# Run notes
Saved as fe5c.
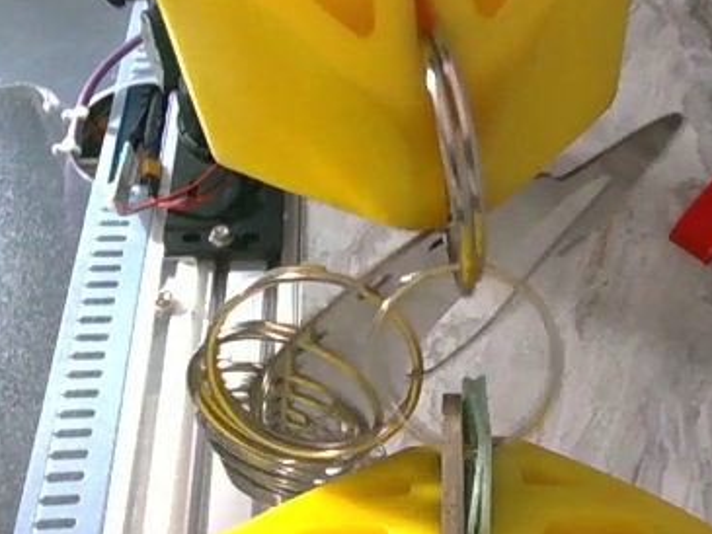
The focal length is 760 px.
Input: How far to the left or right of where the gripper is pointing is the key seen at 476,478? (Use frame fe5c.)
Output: Best guess: 0.001 m to the right.
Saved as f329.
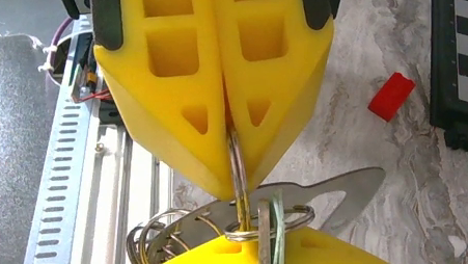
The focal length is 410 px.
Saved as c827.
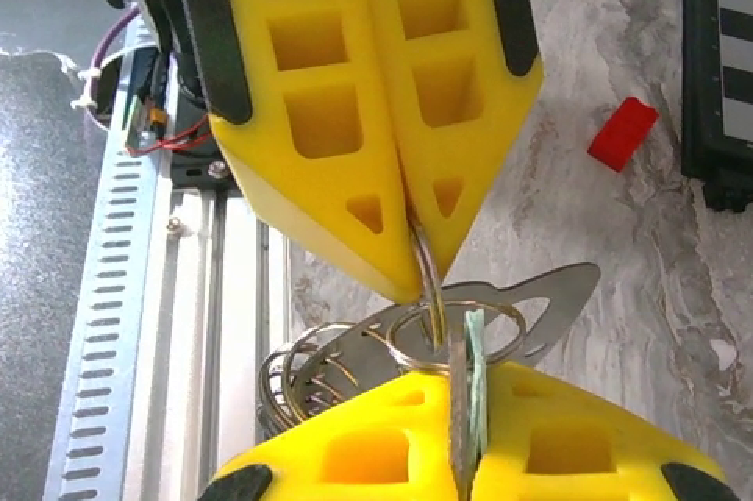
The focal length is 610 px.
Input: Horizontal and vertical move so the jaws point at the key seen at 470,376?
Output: Move 0.000 m to the right and 0.016 m up.
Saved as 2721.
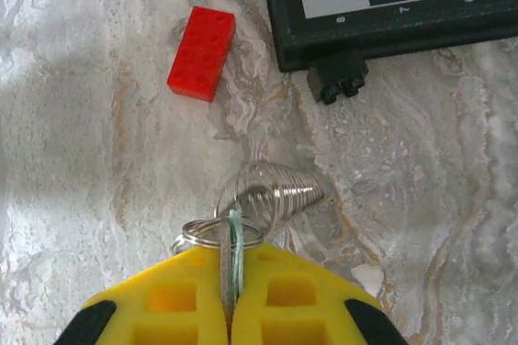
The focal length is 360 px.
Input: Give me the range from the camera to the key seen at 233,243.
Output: Around 0.079 m.
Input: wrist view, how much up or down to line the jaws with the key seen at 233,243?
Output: I'd say 0.015 m up.
